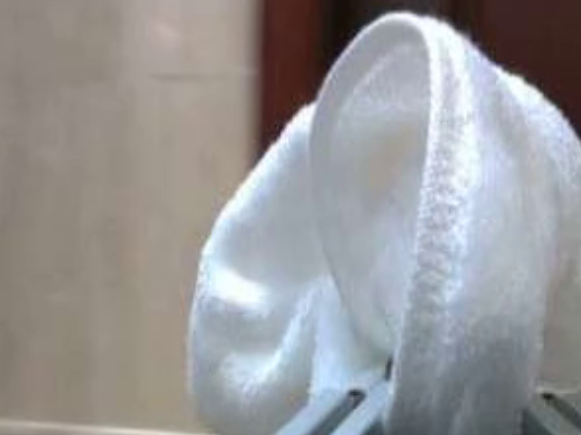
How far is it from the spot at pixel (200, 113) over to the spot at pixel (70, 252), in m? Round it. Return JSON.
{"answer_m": 0.19}
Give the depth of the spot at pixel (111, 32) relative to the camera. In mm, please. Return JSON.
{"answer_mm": 803}
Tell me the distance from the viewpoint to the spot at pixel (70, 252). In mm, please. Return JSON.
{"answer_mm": 798}
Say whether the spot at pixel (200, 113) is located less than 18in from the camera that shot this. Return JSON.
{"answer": false}
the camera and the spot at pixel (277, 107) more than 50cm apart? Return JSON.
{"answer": true}
